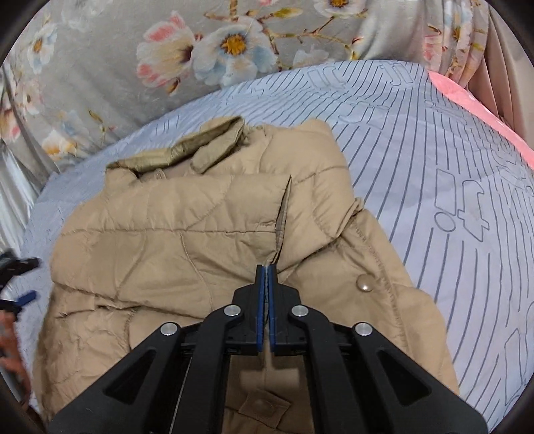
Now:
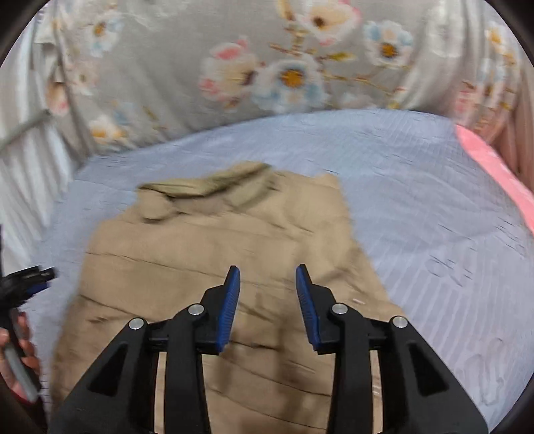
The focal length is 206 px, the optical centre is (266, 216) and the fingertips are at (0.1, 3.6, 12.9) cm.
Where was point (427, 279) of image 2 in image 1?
[442, 239]
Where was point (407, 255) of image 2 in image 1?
[407, 209]
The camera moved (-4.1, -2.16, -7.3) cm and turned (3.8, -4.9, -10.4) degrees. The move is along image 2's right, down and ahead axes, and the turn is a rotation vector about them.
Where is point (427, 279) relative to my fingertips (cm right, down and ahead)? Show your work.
Same point in image 1: (442, 239)
Lens distortion: too large to triangulate
Depth ≈ 19.2 cm
Right of the camera ≈ 20.3 cm
Down from the camera ≈ 8.0 cm
From the fingertips = (right, down, depth) − fingertips = (20.3, 8.0, 19.2) − (0.1, 3.6, 12.9) = (20.2, 4.4, 6.3) cm
Between the fingers? no
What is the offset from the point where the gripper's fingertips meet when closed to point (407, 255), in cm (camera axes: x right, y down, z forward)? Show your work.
Same point in image 1: (407, 209)
Lens distortion: too large to triangulate
Depth ≈ 22.6 cm
Right of the camera ≈ 18.9 cm
Down from the camera ≈ 5.2 cm
From the fingertips = (right, down, depth) − fingertips = (18.9, 5.2, 22.6) − (0.1, 3.6, 12.9) = (18.8, 1.6, 9.7) cm
Between the fingers? no
